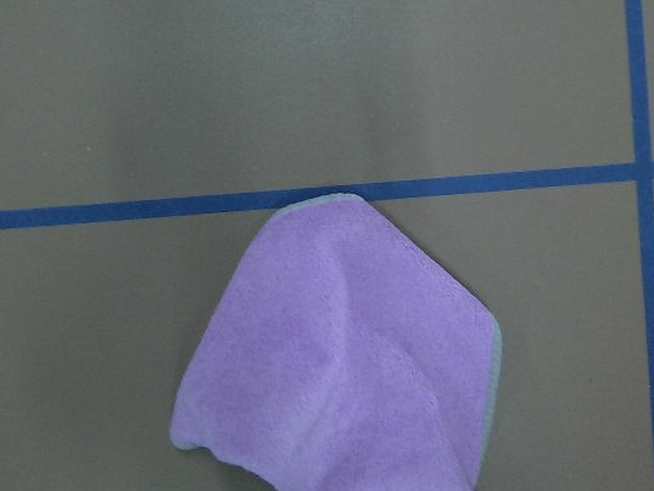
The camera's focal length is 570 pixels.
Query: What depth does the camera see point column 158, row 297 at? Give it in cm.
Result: 32.1 cm
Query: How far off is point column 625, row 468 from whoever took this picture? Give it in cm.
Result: 33.1 cm
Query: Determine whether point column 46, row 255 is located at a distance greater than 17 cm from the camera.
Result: yes
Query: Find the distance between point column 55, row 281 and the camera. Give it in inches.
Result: 12.5 in
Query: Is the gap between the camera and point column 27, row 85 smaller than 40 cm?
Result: yes
